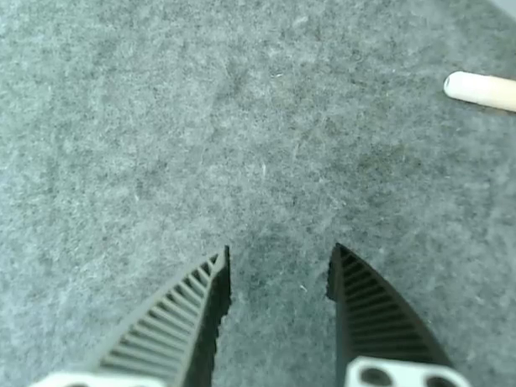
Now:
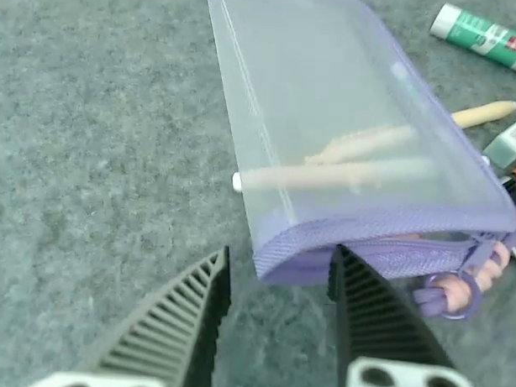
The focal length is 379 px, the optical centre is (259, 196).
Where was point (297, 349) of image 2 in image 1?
[471, 287]
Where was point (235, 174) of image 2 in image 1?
[454, 74]
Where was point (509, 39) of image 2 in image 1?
out of view
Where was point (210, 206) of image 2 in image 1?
[409, 104]
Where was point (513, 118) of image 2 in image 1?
out of view
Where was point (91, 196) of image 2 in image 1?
[282, 56]
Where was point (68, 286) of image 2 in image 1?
[246, 145]
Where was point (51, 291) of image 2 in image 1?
[229, 145]
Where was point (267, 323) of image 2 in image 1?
[444, 250]
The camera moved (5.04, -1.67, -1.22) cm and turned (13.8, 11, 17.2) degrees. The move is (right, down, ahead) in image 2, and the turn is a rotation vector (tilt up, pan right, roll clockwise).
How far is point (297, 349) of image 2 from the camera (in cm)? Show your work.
In image 1: (471, 287)
Lens distortion: small
Without the rotation = (471, 287) rotated by (-13.8, -11, -17.2) degrees = (425, 319)
Shift in x = 425 - 297 = 128 px
Pixels from centre = 425 - 259 = 166 px
Depth = (focal length * move right - pixels from centre * move ahead) / shift = (379 * 5.04 - 166 * (-1.22)) / 128 = (1910.16 - (-202.52)) / 128 = 2112.68 / 128 = 16.5 cm
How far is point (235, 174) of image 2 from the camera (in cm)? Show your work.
In image 1: (454, 74)
Lens distortion: small
Without the rotation = (454, 74) rotated by (-13.8, -11, -17.2) degrees = (336, 138)
Shift in x = 336 - 235 = 101 px
Pixels from centre = 336 - 259 = 77 px
Depth = (focal length * move right - pixels from centre * move ahead) / shift = (379 * 5.04 - 77 * (-1.22)) / 101 = (1910.16 - (-93.94)) / 101 = 2004.1 / 101 = 19.8 cm
